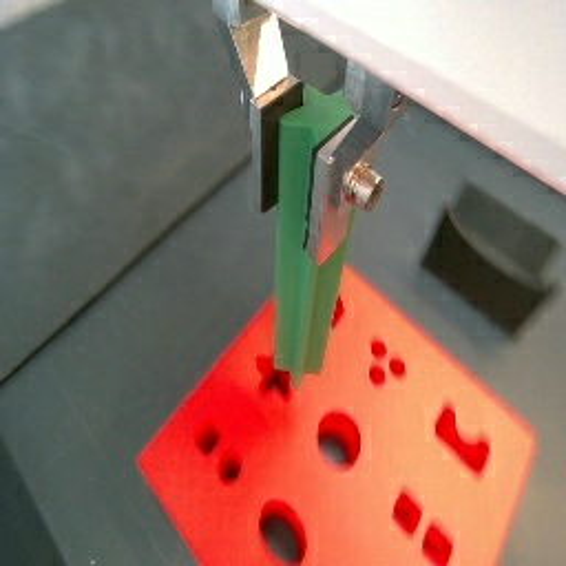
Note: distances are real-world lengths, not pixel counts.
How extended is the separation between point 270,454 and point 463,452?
0.16m

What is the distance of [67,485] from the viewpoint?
0.30 m

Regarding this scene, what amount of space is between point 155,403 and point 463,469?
0.27 metres

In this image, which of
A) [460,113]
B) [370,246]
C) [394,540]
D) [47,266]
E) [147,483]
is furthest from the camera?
[370,246]

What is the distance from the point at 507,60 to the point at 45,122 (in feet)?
1.34

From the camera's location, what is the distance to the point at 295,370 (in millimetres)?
224

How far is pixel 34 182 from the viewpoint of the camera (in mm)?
345

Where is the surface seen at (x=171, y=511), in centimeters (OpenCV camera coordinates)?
(-7.7, 12.4, 25.1)

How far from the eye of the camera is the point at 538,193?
48.5 centimetres

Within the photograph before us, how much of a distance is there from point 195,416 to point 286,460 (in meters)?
0.08

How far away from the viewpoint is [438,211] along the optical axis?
46.4cm

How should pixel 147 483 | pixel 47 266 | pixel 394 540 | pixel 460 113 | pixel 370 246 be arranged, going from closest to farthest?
1. pixel 460 113
2. pixel 394 540
3. pixel 147 483
4. pixel 47 266
5. pixel 370 246

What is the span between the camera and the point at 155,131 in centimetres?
41.0

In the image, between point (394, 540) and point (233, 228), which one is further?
point (233, 228)

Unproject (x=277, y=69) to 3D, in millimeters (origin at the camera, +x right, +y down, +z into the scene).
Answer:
(0, -62, 131)

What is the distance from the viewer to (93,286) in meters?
0.38

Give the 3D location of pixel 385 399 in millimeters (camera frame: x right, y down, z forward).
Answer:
(93, 73, 294)

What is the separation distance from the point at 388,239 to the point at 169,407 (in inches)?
11.73

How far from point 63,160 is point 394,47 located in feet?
1.26

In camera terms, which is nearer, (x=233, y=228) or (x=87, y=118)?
(x=87, y=118)

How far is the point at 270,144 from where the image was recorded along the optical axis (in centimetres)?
13.7

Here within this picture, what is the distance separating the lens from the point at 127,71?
1.284 ft
